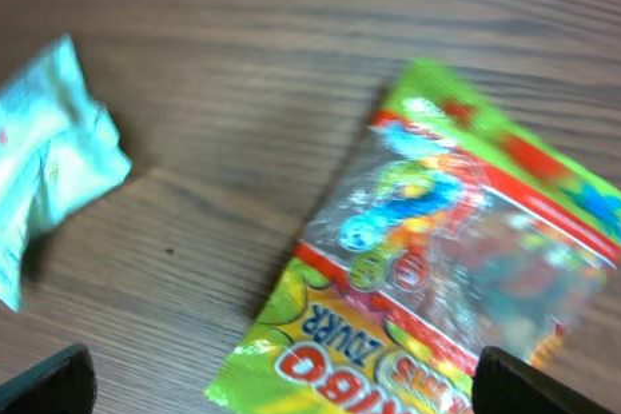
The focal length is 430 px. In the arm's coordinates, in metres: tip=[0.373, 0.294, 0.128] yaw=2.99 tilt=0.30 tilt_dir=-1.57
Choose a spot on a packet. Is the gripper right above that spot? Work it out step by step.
Packet: pixel (32, 159)
Where the gripper would land: (293, 254)
Error right in the image: about -0.117 m
Error up in the image: about 0.044 m
Image right, in the arm's axes = (cos(yaw), sin(yaw)) = (cos(2.99), sin(2.99)) = (-0.989, 0.151)
Image up, in the arm's axes = (-sin(yaw), cos(yaw)) = (-0.151, -0.989)
Move = error right * image right + error up * image up = -0.117 * (-0.989, 0.151) + 0.044 * (-0.151, -0.989) = (0.109, -0.061) m
Target = tip + move = (0.373, 0.294) + (0.109, -0.061) = (0.482, 0.233) m
Length of the move = sqrt(0.109^2 + (-0.061)^2) = 0.125 m
Lined up (within 0.02 m)? 0.125 >= 0.02, so no
